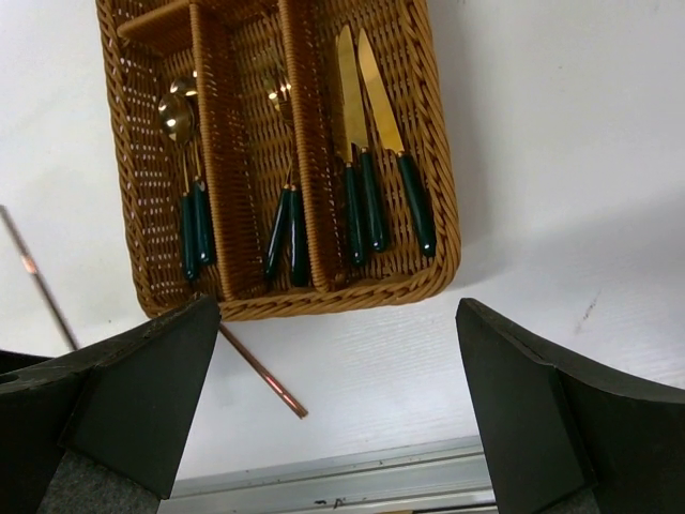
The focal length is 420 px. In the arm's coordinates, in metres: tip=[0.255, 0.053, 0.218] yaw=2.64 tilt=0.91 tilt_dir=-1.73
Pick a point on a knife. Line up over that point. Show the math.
Knife: at (391, 139)
Spot straight below the gripper: (430, 277)
Gap right in the image ≈ -0.043 m
Gap up in the image ≈ 0.105 m
Image right, in the arm's axes = (cos(yaw), sin(yaw)) = (cos(2.64), sin(2.64)) = (-0.877, 0.481)
Image up, in the arm's axes = (-sin(yaw), cos(yaw)) = (-0.481, -0.877)
Move = gap right × image right + gap up × image up = -0.043 × (-0.877, 0.481) + 0.105 × (-0.481, -0.877) = (-0.013, -0.113) m
New position = tip + move = (0.255, 0.053) + (-0.013, -0.113) = (0.242, -0.060) m
Length of the move = √((-0.013)² + (-0.113)²) = 0.114 m
Lined up before moving (within 0.02 m)? 0.114 ≥ 0.02, so no
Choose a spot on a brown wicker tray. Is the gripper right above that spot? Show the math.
Brown wicker tray: at (155, 42)
Spot straight below the gripper: (430, 277)
Gap right in the image ≈ -0.268 m
Gap up in the image ≈ 0.214 m
Image right, in the arm's axes = (cos(yaw), sin(yaw)) = (cos(2.64), sin(2.64)) = (-0.877, 0.481)
Image up, in the arm's axes = (-sin(yaw), cos(yaw)) = (-0.481, -0.877)
Move = gap right × image right + gap up × image up = -0.268 × (-0.877, 0.481) + 0.214 × (-0.481, -0.877) = (0.132, -0.317) m
New position = tip + move = (0.255, 0.053) + (0.132, -0.317) = (0.387, -0.264) m
Length of the move = √(0.132² + (-0.317)²) = 0.343 m
Lined up (within 0.02 m)? 0.343 ≥ 0.02, so no
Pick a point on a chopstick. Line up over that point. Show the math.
Chopstick: at (270, 379)
Spot straight below the gripper: (430, 277)
Gap right in the image ≈ -0.166 m
Gap up in the image ≈ -0.108 m
Image right, in the arm's axes = (cos(yaw), sin(yaw)) = (cos(2.64), sin(2.64)) = (-0.877, 0.481)
Image up, in the arm's axes = (-sin(yaw), cos(yaw)) = (-0.481, -0.877)
Move = gap right × image right + gap up × image up = -0.166 × (-0.877, 0.481) + (-0.108) × (-0.481, -0.877) = (0.198, 0.015) m
New position = tip + move = (0.255, 0.053) + (0.198, 0.015) = (0.453, 0.068) m
Length of the move = √(0.198² + 0.015²) = 0.199 m
Lined up before moving (within 0.02 m)? 0.199 ≥ 0.02, so no
